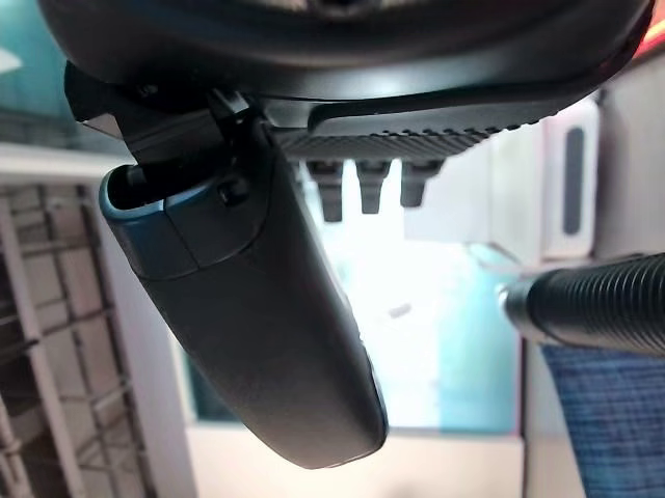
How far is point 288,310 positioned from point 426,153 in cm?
5.4

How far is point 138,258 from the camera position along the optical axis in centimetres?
5.7

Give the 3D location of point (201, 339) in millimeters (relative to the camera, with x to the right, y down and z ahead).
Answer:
(-28, 17, 66)

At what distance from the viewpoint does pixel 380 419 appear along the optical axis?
3.61 inches

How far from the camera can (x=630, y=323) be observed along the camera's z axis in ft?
0.277

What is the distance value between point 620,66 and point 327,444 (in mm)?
106

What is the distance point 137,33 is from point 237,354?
58 millimetres

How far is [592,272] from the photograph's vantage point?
3.91 inches

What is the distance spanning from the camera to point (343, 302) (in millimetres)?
74

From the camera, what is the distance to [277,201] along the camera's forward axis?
0.060 metres

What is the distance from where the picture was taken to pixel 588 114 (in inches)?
43.05

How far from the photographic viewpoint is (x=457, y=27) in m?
0.044

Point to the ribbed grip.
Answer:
(593, 305)

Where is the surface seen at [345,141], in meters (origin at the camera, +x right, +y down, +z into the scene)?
(0.003, -0.029, 0.076)

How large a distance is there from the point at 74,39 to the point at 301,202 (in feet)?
0.138

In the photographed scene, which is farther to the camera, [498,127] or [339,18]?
[498,127]

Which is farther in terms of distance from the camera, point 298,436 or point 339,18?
point 298,436
